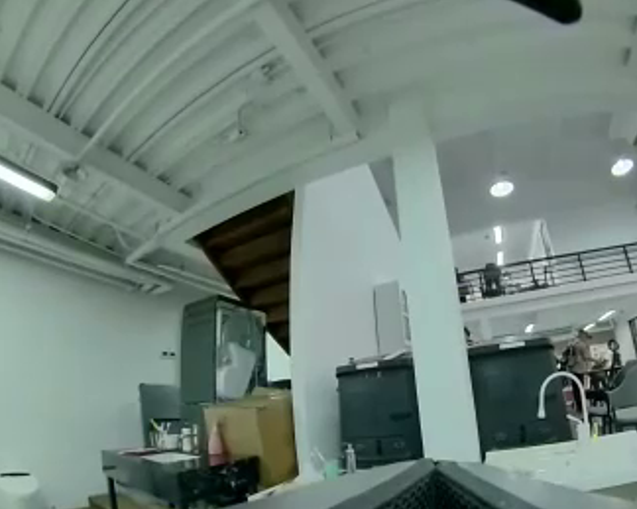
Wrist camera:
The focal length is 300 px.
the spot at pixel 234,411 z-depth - 5.3ft
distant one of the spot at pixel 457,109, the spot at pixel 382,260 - The spot at pixel 382,260
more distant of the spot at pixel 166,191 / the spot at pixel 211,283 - The spot at pixel 211,283
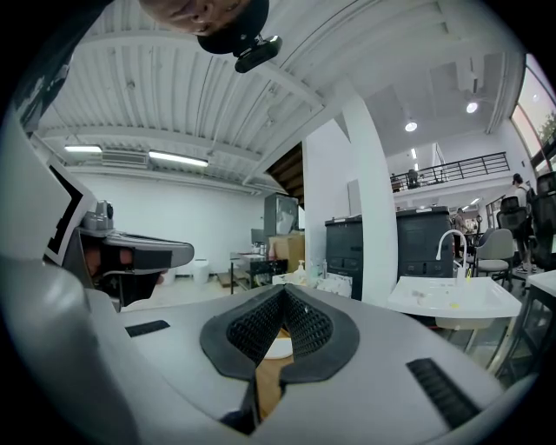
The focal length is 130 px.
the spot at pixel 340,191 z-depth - 7.1ft
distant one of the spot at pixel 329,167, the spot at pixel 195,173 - The spot at pixel 195,173
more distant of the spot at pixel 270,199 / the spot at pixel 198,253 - The spot at pixel 198,253
